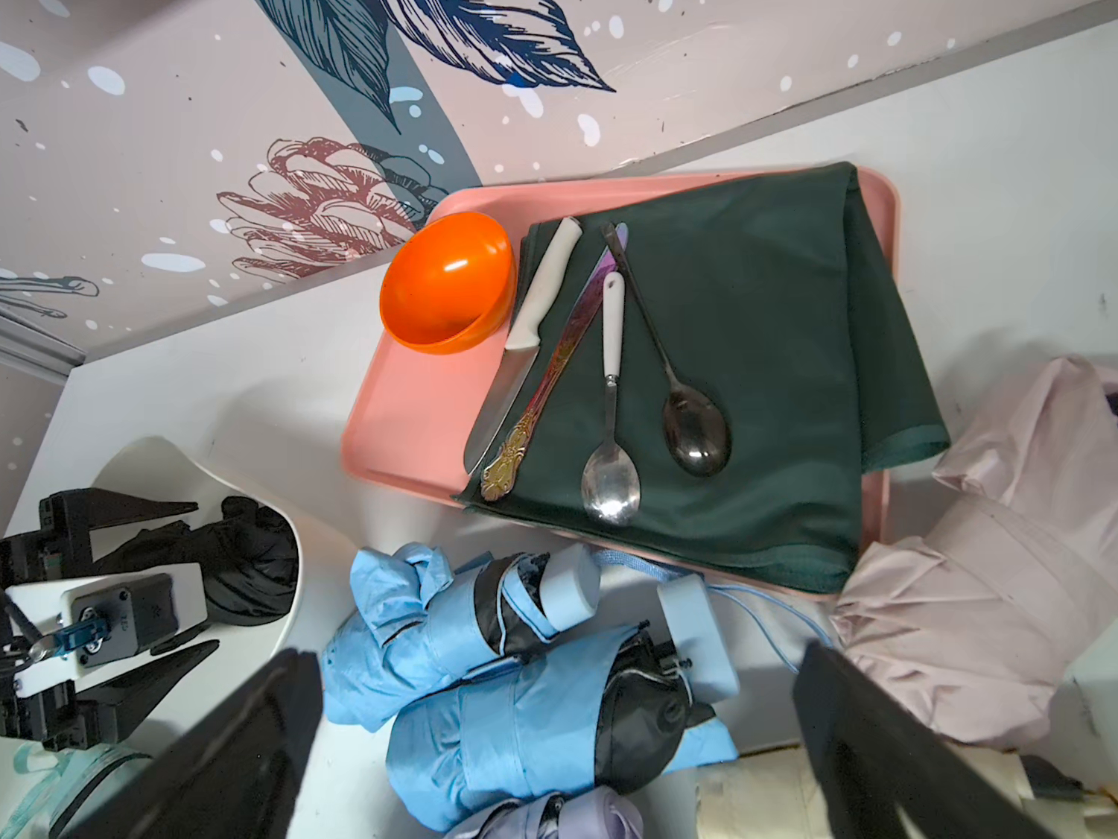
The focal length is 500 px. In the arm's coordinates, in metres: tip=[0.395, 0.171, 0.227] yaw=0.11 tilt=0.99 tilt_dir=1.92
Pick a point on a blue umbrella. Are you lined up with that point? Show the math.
Blue umbrella: at (515, 717)
Going straight down, the gripper lands at: (672, 672)
Offset right in the picture ~ -0.079 m
Offset up in the picture ~ -0.019 m
Picture right, in the arm's axes = (cos(yaw), sin(yaw)) = (cos(0.11), sin(0.11)) = (0.994, 0.110)
Picture up, in the arm's axes = (-sin(yaw), cos(yaw)) = (-0.110, 0.994)
Move = offset right * picture right + offset up * picture up = -0.079 * (0.994, 0.110) + (-0.019) * (-0.110, 0.994) = (-0.076, -0.028) m
New position = tip + move = (0.395, 0.171) + (-0.076, -0.028) = (0.319, 0.143) m
Length of the move = sqrt((-0.076)**2 + (-0.028)**2) = 0.081 m
Lined up (within 0.02 m)? 0.081 >= 0.02, so no
